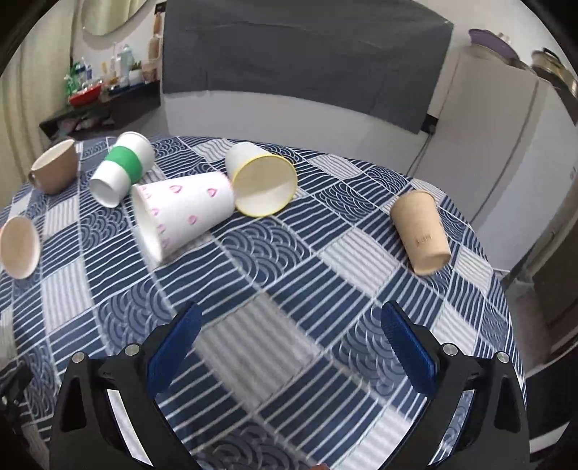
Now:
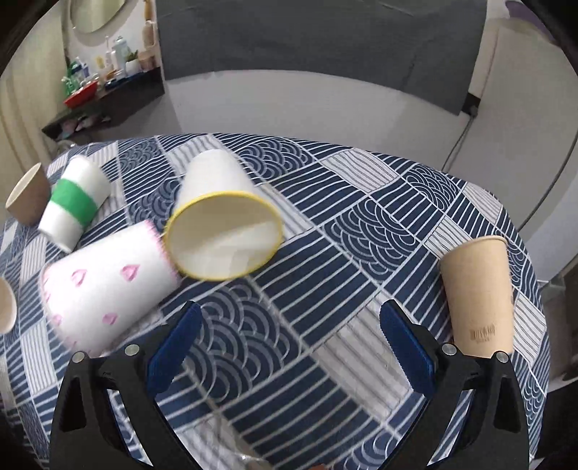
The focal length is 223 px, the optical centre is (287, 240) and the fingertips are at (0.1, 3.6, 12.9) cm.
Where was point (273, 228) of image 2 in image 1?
[292, 185]
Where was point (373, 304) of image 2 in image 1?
[351, 233]
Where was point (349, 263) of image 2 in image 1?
[332, 213]
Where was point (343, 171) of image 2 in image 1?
[323, 167]
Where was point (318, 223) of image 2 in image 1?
[310, 192]
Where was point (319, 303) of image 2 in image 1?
[318, 230]
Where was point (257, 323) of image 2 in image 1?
[282, 237]
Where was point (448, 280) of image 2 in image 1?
[397, 223]
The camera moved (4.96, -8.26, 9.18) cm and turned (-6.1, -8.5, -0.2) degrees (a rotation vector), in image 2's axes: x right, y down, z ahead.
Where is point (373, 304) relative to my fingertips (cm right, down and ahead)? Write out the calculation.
Match in image 1: (351, 233)
Lens distortion: small
Corrected for the turn = (351, 233) rotated by (6.1, 8.5, 0.2) degrees = (390, 208)
Parallax in y = 208 - 304 = -96 px
Pixels from centre = 208 - 240 = -32 px
Depth = (focal length * move down - pixels from centre * move ahead) / parallax = (223 * (-8.26) - (-32) * 9.18) / (-96) = (-1841.98 - (-293.76)) / (-96) = -1548.22 / (-96) = 16.1 cm
Right of the camera ~ 6.8 cm
Down from the camera ~ 5.0 cm
Offset = (right, down, depth) - fingertips = (6.8, 5.0, 16.1) - (0.1, 3.6, 12.9) = (6.7, 1.4, 3.2) cm
If I closed now, would that point be between the fingertips? no
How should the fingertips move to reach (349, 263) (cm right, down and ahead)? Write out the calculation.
Match in image 1: (332, 213)
Lens distortion: small
Corrected for the turn = (332, 213) rotated by (6.1, 8.5, 0.2) degrees = (369, 187)
Parallax in y = 187 - 263 = -76 px
Pixels from centre = 187 - 240 = -53 px
Depth = (focal length * move down - pixels from centre * move ahead) / parallax = (223 * (-8.26) - (-53) * 9.18) / (-76) = (-1841.98 - (-486.54)) / (-76) = -1355.44 / (-76) = 17.8 cm
Right of the camera = (x - centre x) * depth / focal length = (349 - 287) * 17.8 / 223 = 4.9 cm
Down from the camera = (y - centre y) * depth / focal length = (263 - 240) * 17.8 / 223 = 1.8 cm
Offset = (right, down, depth) - fingertips = (4.9, 1.8, 17.8) - (0.1, 3.6, 12.9) = (4.8, -1.8, 4.9) cm
If I closed now, would that point be between the fingertips? no
